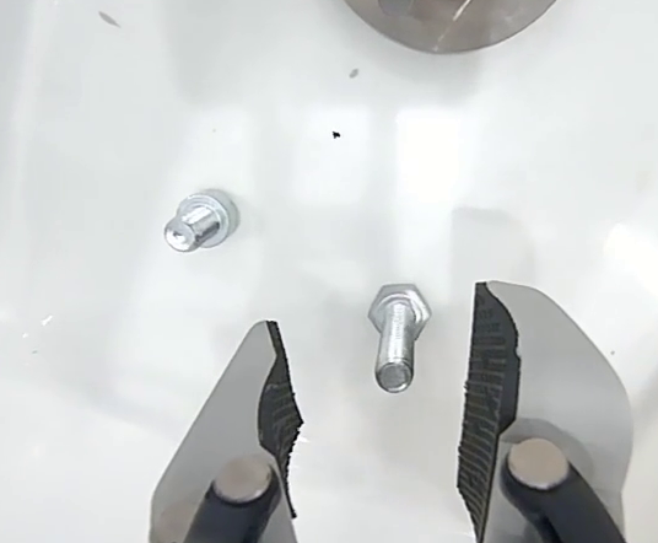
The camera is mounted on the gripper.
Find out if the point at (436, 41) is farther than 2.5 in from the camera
Yes
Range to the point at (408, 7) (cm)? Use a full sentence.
Seen from the camera, the point at (408, 7) lies at a depth of 12.1 cm.
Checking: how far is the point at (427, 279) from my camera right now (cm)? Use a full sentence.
From the viewpoint of this photo, the point at (427, 279) is 14.7 cm away.
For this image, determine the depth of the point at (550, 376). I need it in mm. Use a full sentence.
The depth of the point at (550, 376) is 92 mm.
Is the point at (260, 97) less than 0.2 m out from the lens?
Yes
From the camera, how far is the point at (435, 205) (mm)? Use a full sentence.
The distance from the camera to the point at (435, 205) is 141 mm.
